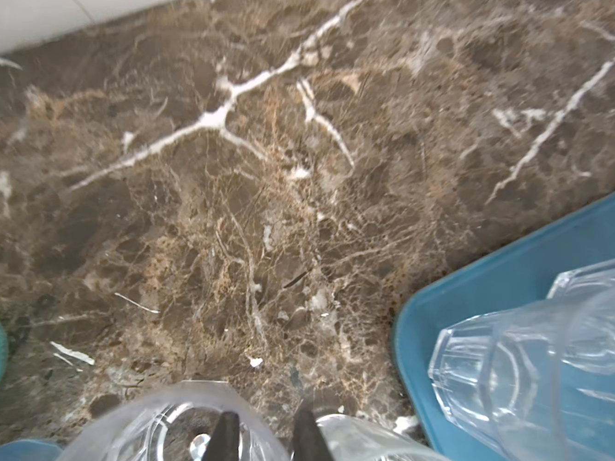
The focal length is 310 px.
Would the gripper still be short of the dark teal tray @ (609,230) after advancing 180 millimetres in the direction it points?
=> No.
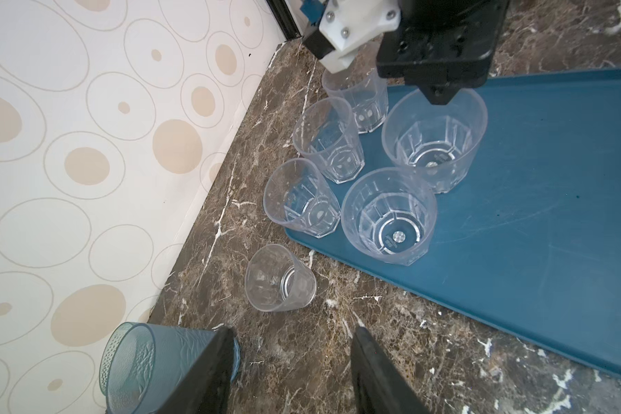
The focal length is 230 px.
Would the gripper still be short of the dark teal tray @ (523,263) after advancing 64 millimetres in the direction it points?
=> Yes.
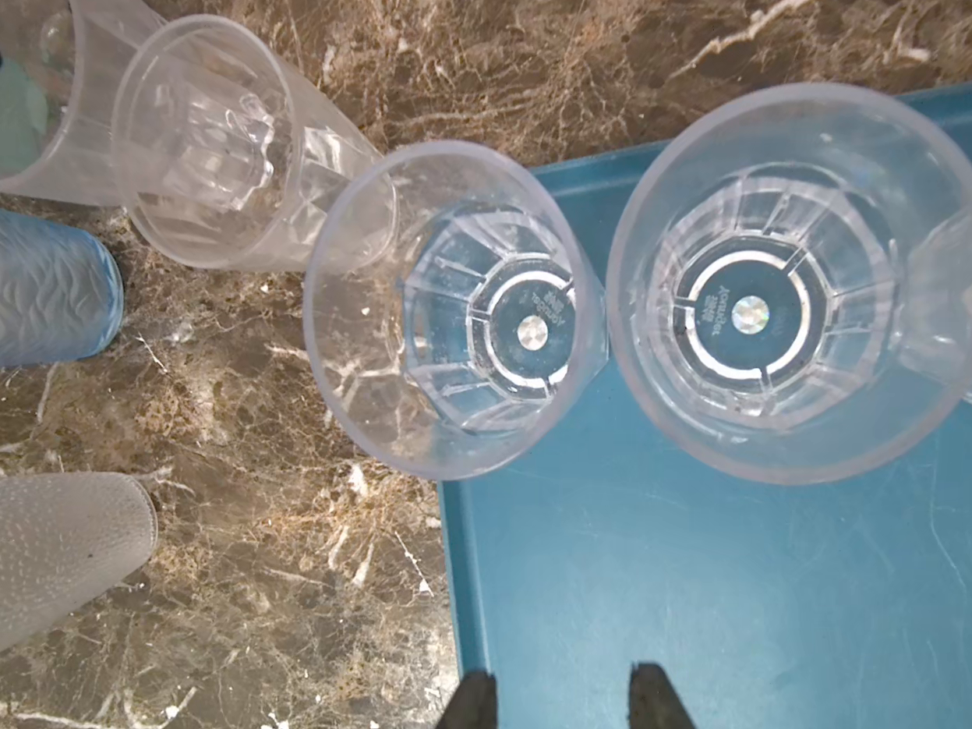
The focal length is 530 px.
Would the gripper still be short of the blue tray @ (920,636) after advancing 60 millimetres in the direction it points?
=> Yes.
